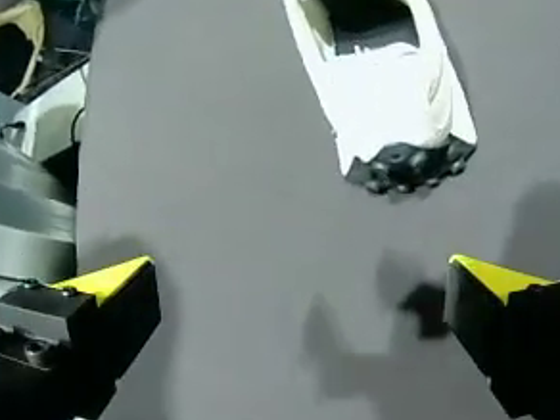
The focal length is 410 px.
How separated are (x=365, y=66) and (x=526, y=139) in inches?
5.02

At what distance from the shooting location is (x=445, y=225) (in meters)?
0.243

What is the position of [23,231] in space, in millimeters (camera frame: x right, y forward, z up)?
(-454, 626, -62)

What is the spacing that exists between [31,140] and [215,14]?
0.839 metres

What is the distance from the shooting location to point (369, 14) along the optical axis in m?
0.256

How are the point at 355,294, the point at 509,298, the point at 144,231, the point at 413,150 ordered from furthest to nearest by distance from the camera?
the point at 144,231 > the point at 355,294 > the point at 413,150 > the point at 509,298

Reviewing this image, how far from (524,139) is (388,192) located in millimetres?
98

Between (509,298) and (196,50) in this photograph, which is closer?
(509,298)

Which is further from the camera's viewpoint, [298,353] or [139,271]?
[298,353]

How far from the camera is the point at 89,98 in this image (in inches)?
17.71

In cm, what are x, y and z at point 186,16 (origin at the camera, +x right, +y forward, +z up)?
(-10.4, 39.5, 20.4)

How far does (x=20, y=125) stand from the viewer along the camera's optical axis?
3.258 ft

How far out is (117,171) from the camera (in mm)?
395

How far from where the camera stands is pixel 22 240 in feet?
2.068

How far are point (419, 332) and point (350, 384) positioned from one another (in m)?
0.058

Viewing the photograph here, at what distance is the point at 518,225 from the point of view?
0.724 ft

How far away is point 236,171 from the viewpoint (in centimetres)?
32.5
